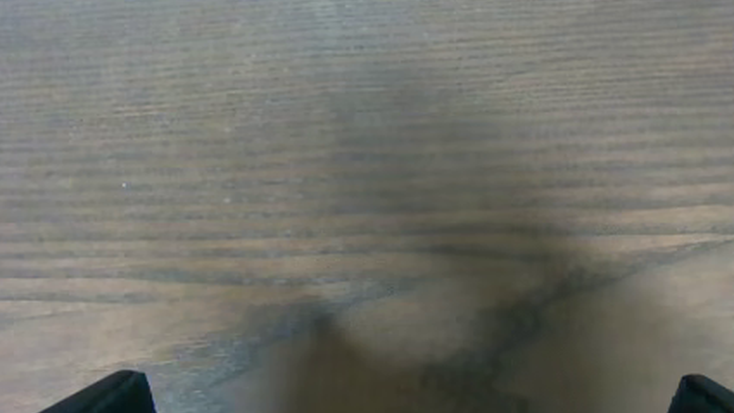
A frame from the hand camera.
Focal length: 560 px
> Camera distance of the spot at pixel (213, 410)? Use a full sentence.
Along the camera's viewing axis, the spot at pixel (213, 410) is 17.2 cm out.
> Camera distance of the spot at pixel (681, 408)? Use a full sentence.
Along the camera's viewing axis, the spot at pixel (681, 408) is 8.8 cm out.
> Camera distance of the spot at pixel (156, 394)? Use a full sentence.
Along the camera's viewing axis, the spot at pixel (156, 394) is 17.6 cm out.
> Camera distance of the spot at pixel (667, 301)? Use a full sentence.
Along the camera's viewing axis, the spot at pixel (667, 301) is 17.3 cm out.
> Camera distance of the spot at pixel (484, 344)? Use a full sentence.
Along the camera's viewing axis, the spot at pixel (484, 344) is 17.3 cm out.
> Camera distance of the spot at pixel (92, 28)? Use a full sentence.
Along the camera's viewing axis, the spot at pixel (92, 28) is 24.6 cm out.
